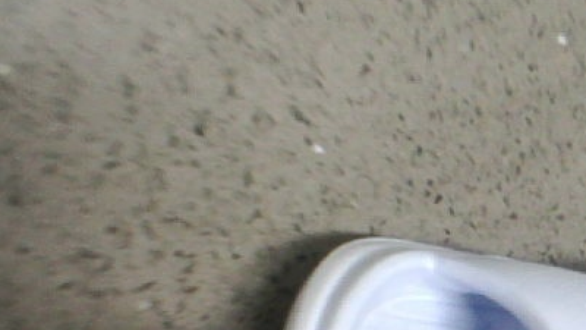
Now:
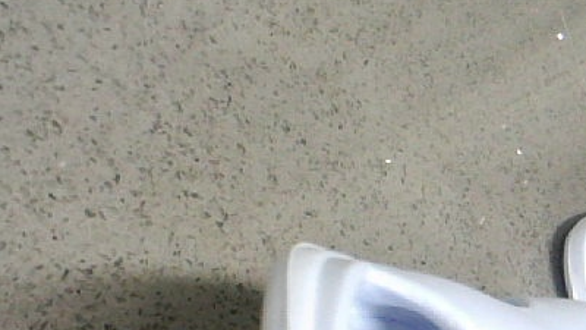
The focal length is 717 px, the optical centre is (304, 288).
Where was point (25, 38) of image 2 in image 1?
[539, 157]
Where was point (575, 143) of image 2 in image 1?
out of view
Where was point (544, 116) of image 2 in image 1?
out of view
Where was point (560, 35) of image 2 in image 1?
out of view
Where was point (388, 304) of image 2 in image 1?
moved
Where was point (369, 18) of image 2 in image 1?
out of view
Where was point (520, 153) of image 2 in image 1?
out of view
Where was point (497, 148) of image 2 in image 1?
out of view
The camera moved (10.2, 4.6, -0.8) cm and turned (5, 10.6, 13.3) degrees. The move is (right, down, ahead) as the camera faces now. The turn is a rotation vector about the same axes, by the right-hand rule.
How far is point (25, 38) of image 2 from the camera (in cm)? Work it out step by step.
Same point in image 1: (539, 157)
Lens distortion: small
With the camera's turn undone = (539, 157) rotated by (-5, -10.6, -13.3) degrees = (371, 191)
Shift in x = 371 - 25 = 346 px
Pixels from centre = 371 - 304 = 67 px
Depth = (focal length * move right - pixels from centre * move ahead) / shift = (717 * 10.2 - 67 * (-0.8)) / 346 = (7313.4 - (-53.6)) / 346 = 7367 / 346 = 21.3 cm
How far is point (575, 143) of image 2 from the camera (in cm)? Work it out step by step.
Same point in image 1: out of view, so can't triangulate
Depth by eye: about 42.7 cm
